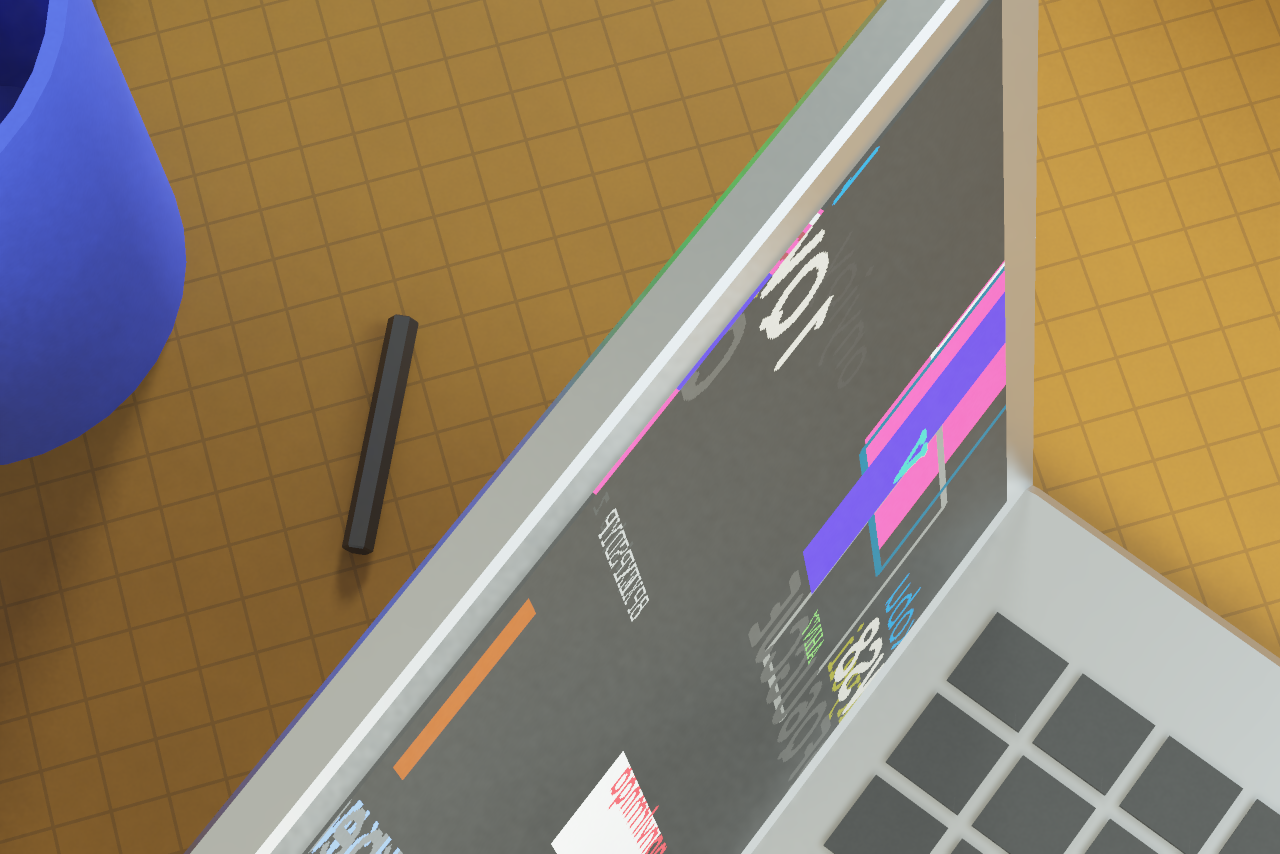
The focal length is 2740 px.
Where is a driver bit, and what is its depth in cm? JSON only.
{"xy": [380, 435], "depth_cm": 52.3}
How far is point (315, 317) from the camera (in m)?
0.536
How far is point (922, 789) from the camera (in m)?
0.494
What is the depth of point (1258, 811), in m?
0.492
